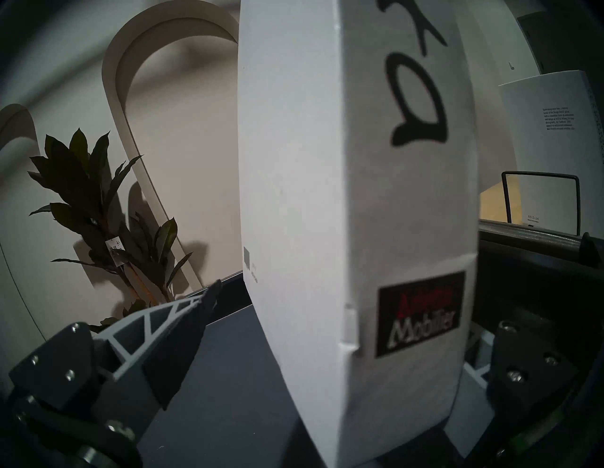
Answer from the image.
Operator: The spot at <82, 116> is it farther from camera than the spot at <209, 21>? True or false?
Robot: false
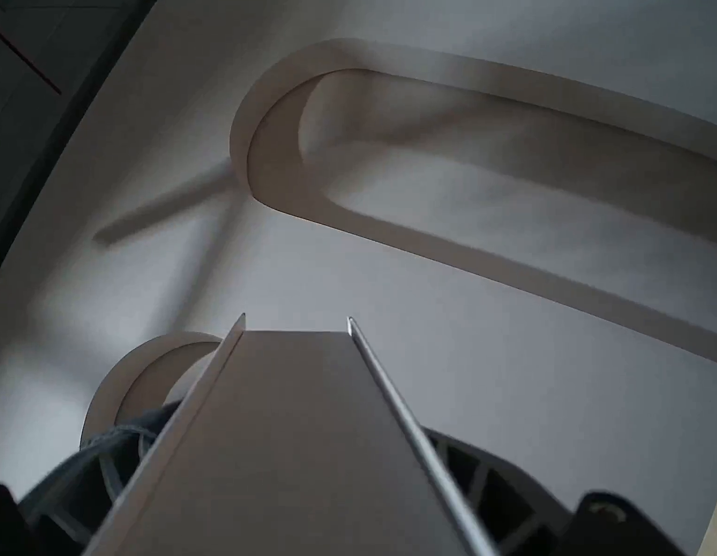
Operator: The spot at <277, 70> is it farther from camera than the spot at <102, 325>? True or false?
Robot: true
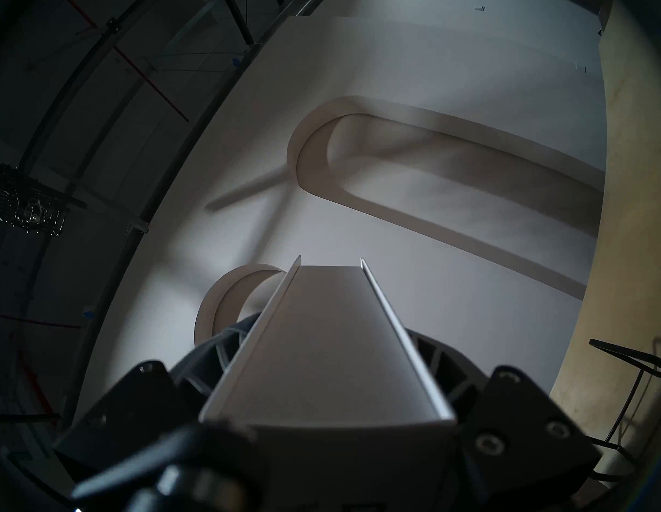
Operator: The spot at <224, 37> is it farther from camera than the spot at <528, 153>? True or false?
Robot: true
